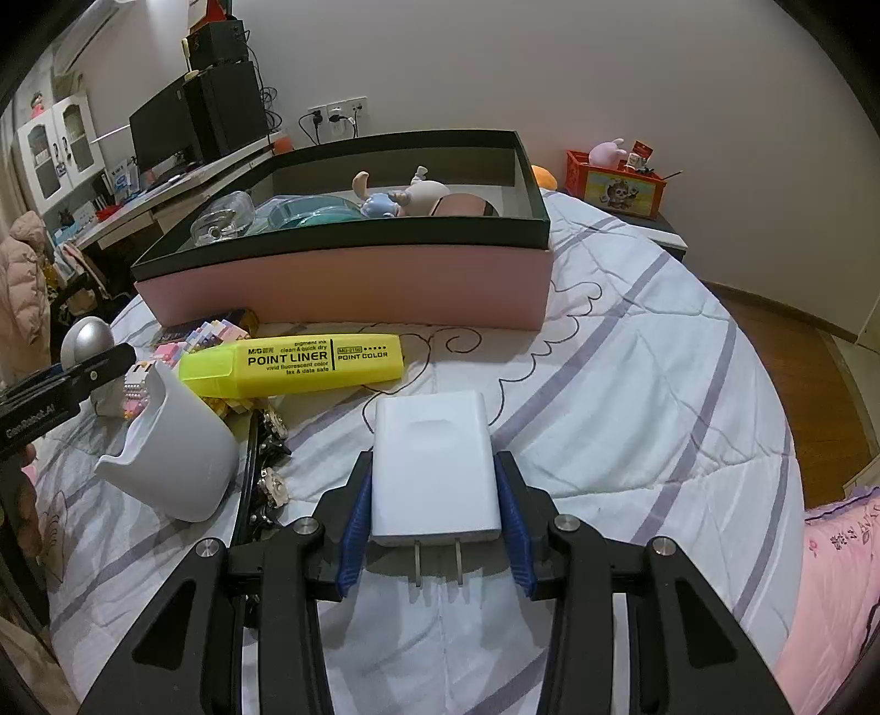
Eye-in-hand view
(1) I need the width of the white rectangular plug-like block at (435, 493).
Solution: About 3.8 cm, judging by the image.
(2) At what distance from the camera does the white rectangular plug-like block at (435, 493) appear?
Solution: 9.8 cm from the camera.
